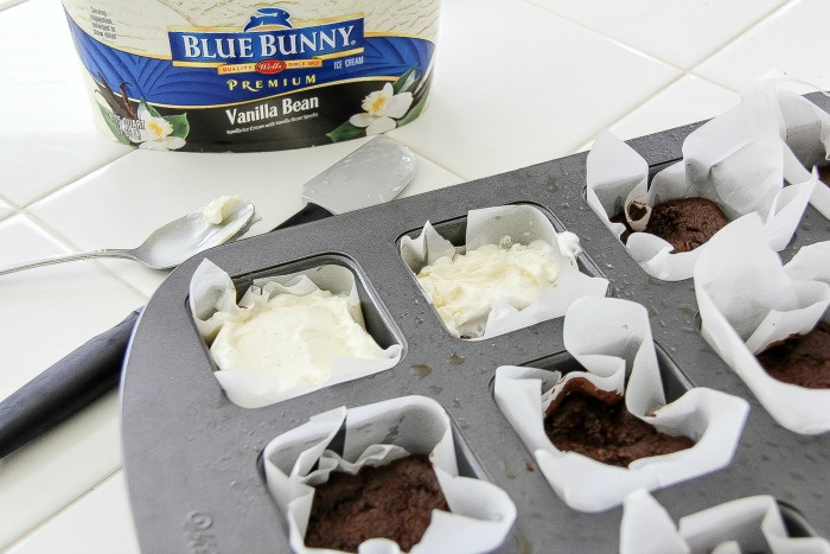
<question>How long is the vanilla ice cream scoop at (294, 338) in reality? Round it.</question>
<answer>6 cm.</answer>
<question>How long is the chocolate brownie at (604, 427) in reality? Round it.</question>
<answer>5 cm.</answer>
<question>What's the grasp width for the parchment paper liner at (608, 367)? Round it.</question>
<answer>8 cm.</answer>
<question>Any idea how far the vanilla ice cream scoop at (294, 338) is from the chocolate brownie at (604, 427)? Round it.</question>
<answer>12 cm.</answer>
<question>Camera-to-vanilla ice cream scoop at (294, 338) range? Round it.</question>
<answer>55 cm.</answer>
